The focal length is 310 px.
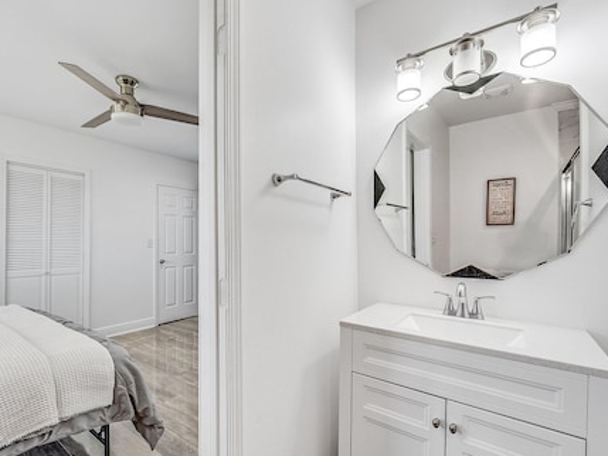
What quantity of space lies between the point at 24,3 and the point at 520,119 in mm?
2597

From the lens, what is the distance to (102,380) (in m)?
1.46

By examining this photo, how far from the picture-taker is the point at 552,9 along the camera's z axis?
131 centimetres

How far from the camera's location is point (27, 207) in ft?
10.3

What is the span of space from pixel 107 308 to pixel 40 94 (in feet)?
8.21

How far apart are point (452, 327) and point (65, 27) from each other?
2698 mm

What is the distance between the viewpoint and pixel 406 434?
1163mm

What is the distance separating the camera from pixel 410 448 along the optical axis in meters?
1.15

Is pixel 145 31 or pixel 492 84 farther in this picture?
pixel 145 31

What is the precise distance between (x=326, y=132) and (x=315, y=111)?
13cm

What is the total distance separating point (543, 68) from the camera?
1.46 meters

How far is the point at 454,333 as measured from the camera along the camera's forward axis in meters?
1.25

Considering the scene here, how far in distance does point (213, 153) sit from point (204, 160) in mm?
40

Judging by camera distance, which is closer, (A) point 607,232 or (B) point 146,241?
(A) point 607,232

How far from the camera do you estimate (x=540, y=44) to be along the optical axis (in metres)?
1.32

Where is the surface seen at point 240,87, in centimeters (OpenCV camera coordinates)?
(-22, -45, 103)

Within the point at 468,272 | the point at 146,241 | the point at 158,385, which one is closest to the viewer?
the point at 468,272

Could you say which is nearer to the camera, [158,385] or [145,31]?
[145,31]

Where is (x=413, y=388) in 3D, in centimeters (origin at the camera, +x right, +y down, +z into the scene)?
(38, 59, 116)

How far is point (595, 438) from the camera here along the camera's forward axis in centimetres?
91

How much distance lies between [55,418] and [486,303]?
6.72 feet

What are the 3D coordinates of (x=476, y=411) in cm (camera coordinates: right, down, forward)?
(55, 61, 106)

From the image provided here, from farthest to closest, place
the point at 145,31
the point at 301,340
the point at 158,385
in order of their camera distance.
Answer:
the point at 158,385
the point at 145,31
the point at 301,340
